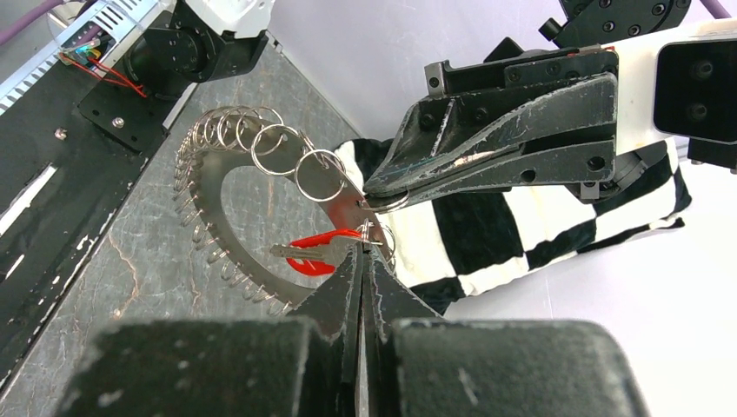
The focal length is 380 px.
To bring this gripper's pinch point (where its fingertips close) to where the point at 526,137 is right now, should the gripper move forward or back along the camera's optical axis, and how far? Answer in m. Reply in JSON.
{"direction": "forward", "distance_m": 0.027}

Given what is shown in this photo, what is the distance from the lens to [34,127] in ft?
1.10

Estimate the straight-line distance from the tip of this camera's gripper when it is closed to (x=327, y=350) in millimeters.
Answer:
106

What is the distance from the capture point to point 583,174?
184 mm

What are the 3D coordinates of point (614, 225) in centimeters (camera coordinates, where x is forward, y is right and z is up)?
(70.1, 46.5, -2.9)

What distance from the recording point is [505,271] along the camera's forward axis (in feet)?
2.30

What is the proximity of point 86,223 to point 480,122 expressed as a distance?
1.190 feet

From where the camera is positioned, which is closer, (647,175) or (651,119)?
(651,119)

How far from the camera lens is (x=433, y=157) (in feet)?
0.58

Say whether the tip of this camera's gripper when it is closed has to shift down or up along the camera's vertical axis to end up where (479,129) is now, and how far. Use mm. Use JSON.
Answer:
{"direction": "up", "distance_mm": 58}

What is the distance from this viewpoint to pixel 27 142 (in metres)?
0.33

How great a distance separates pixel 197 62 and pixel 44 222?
196 mm

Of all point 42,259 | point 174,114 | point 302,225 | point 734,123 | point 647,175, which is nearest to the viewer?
point 734,123

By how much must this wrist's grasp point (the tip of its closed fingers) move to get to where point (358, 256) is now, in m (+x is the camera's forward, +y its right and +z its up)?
(-0.021, -0.001, 0.001)

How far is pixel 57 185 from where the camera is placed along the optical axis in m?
0.34

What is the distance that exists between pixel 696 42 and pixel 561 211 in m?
0.56

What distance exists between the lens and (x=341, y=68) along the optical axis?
29.82 inches

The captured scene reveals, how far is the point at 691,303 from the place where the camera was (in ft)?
2.16

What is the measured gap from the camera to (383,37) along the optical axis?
698 millimetres

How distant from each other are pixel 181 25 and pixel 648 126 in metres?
0.38

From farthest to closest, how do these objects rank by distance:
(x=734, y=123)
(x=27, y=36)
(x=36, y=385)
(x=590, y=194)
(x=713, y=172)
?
(x=713, y=172), (x=27, y=36), (x=36, y=385), (x=590, y=194), (x=734, y=123)

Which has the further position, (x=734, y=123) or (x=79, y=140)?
(x=79, y=140)

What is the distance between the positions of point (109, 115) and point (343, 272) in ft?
1.29

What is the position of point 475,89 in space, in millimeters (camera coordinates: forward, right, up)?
(212, 62, 68)

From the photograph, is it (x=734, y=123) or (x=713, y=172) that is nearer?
(x=734, y=123)

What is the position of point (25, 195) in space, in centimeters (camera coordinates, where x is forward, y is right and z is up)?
(31.8, -29.1, 1.2)

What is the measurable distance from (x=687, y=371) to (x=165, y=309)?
793mm
